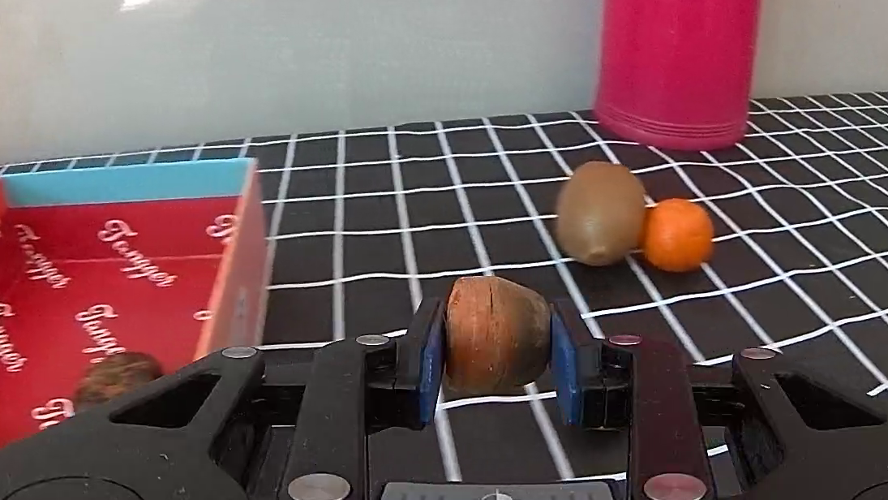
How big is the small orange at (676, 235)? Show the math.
True size ≈ 3.9 cm
Opposite edges: (673, 273), (680, 198)
Size in the image = √((680 − 673)² + (273 − 198)²) = 75 px
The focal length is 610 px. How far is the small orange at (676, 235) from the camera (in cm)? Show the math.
Distance from the camera = focal length × true size / size in the image = 610 × 3.9 / 75 = 31.7 cm
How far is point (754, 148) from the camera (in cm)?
45.8
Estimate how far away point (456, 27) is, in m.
0.503
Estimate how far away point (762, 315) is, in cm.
27.5
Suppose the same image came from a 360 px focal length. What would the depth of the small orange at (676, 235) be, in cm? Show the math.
Distance from the camera = focal length × true size / size in the image = 360 × 3.9 / 75 = 18.7 cm
